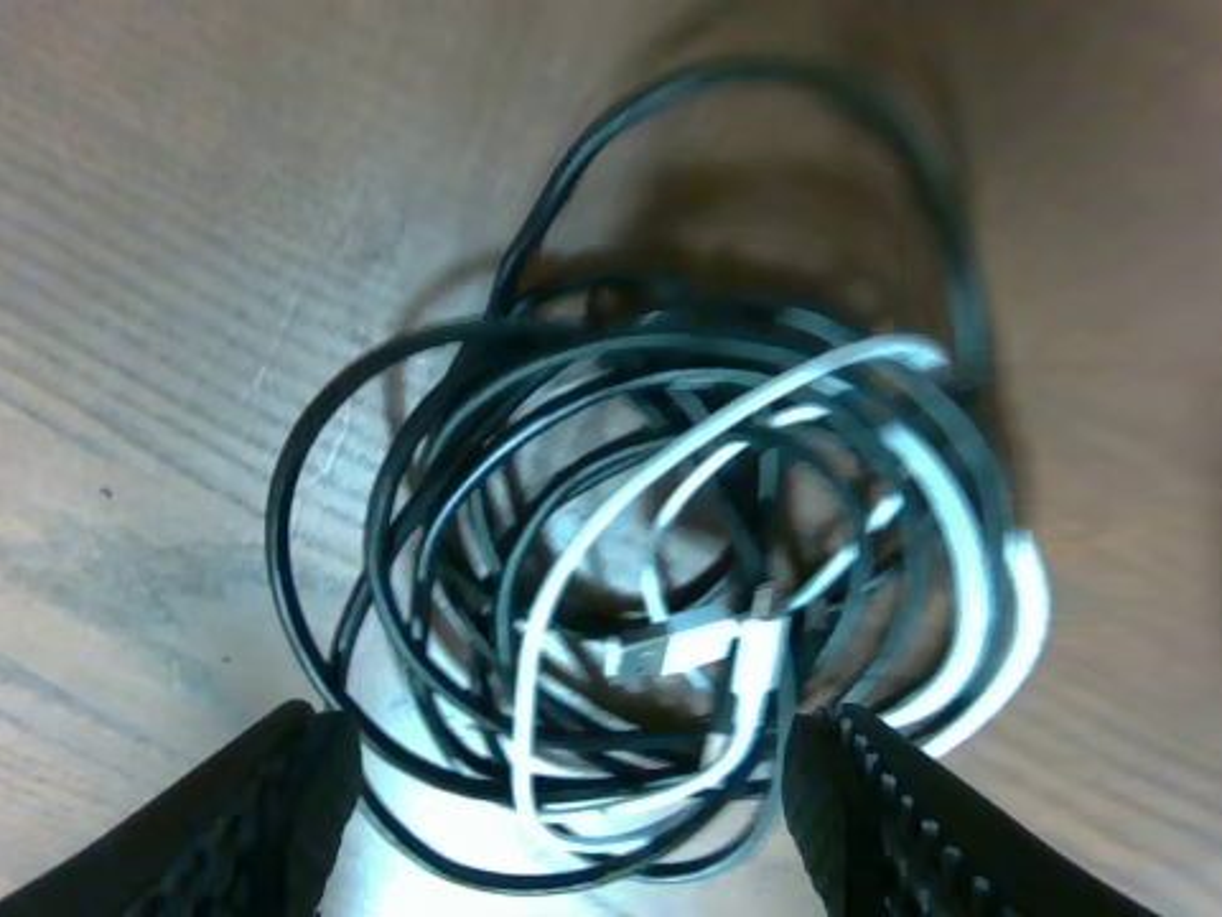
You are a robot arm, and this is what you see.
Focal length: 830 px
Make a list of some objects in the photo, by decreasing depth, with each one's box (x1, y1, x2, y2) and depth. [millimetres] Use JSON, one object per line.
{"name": "black cable", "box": [267, 61, 1013, 894], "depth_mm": 192}
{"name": "white cable", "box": [922, 532, 1051, 757], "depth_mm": 184}
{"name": "white cable", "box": [542, 616, 789, 853], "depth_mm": 180}
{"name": "white cable", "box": [787, 494, 904, 609], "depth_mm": 179}
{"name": "white cable", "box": [881, 425, 993, 729], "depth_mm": 179}

